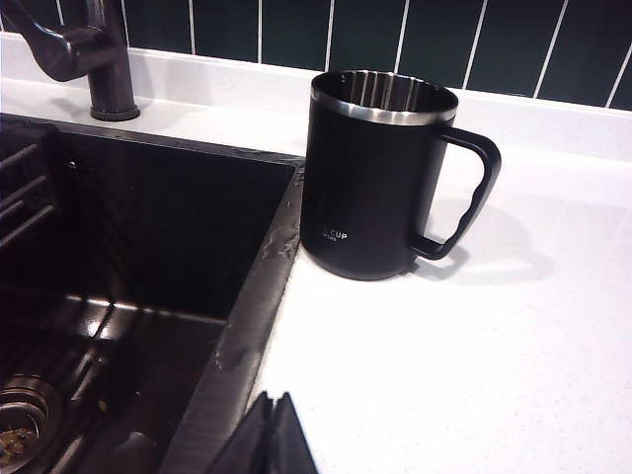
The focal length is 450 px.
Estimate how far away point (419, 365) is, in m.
0.232
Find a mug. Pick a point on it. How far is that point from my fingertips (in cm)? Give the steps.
Where the fingertips would meet: pixel (279, 410), depth ≈ 9.6 cm
Mug: pixel (381, 173), depth ≈ 24.3 cm
Forward = object depth − fingertip depth = 24.3 − 9.6 = 14.7 cm
Right of the fingertips ≈ 4.1 cm
Down from the fingertips ≈ -7.1 cm
Distance = √(forward² + right² + down²) = √(14.7² + 4.1² + (-7.1)²) = 16.8 cm
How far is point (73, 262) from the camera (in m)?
0.503
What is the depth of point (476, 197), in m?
0.245
